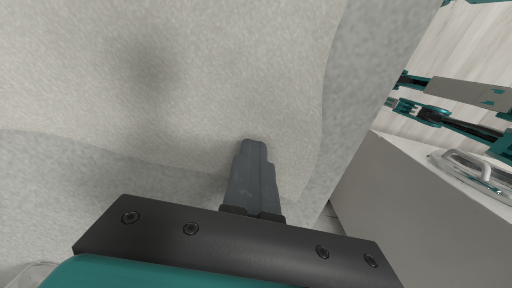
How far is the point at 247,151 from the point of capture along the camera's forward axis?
0.416 ft

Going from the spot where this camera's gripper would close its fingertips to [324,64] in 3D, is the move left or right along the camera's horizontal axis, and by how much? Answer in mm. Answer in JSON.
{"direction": "right", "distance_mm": 50}

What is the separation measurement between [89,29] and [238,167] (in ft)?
0.421

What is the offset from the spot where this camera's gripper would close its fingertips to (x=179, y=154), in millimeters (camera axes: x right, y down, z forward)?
(-60, 0, 1)

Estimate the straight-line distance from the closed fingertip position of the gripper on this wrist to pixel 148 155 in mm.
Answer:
87

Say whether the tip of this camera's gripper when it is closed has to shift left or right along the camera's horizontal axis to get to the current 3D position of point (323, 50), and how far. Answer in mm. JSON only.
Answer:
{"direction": "right", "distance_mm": 48}

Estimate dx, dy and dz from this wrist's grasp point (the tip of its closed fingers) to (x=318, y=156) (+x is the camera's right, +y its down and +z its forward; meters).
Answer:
(0.057, 0.002, 0.003)

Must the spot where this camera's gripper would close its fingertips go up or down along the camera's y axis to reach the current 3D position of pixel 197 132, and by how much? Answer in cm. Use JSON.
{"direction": "up", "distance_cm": 1.8}

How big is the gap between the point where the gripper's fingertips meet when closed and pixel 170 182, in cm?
8.1

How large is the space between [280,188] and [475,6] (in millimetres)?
1330

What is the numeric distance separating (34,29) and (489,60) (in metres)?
1.569

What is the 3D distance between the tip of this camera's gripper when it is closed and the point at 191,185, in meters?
0.066

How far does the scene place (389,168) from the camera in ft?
2.823

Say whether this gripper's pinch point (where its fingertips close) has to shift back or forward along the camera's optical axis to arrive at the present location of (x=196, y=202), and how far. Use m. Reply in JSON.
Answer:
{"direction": "forward", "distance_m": 0.027}

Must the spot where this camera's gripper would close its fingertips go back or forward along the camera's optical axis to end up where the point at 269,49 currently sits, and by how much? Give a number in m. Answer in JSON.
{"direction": "back", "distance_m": 0.036}

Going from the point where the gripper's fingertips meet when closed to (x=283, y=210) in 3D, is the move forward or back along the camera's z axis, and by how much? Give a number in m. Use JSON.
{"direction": "forward", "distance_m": 0.031}

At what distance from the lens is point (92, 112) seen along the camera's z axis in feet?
0.456

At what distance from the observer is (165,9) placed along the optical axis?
0.363 ft

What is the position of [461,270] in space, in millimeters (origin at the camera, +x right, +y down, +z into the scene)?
(601, 370, 536)

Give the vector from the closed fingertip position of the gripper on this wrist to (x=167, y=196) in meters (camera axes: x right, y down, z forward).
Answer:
(-0.081, 0.042, 0.024)
